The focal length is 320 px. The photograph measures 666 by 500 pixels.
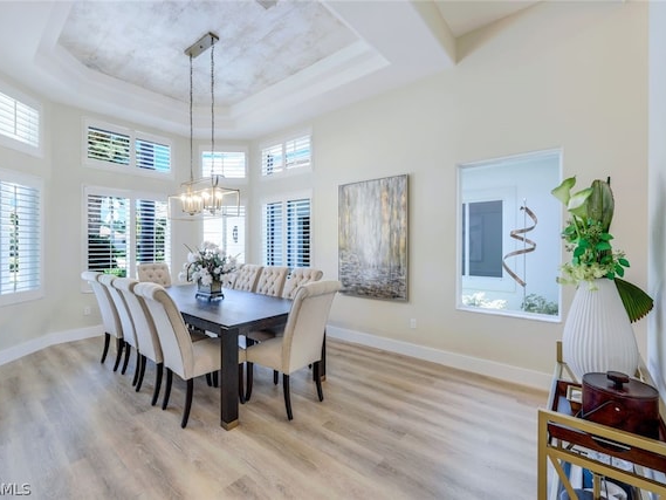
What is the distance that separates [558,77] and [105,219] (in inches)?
241

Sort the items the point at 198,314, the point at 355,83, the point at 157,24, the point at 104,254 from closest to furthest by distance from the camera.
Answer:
1. the point at 198,314
2. the point at 157,24
3. the point at 355,83
4. the point at 104,254

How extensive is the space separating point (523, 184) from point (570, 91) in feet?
5.92

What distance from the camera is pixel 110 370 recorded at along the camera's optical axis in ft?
11.5

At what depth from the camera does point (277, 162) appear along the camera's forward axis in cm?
579

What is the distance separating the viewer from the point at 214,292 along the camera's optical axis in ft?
11.9

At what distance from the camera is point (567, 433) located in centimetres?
118

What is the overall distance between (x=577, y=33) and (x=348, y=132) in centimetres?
267

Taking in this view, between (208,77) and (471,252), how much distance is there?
14.8 ft

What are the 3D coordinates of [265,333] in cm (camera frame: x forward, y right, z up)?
(347, -74, -90)

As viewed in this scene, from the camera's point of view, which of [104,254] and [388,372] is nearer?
[388,372]

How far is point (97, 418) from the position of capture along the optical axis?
2538 mm

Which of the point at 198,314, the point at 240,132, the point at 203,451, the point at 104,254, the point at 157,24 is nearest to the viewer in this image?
the point at 203,451

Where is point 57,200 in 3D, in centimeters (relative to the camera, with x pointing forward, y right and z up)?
(449, -394, 70)

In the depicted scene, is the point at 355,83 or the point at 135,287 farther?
the point at 355,83

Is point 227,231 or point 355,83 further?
point 227,231

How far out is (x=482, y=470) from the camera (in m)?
2.08

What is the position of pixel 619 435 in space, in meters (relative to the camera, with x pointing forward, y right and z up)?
(1.08, 0.92, -0.60)

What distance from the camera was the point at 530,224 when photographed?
4.58 meters

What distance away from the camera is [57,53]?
3.76m

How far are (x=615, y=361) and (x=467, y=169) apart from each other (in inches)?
113

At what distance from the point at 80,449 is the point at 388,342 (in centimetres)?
328

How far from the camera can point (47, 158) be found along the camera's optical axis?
4.34 meters
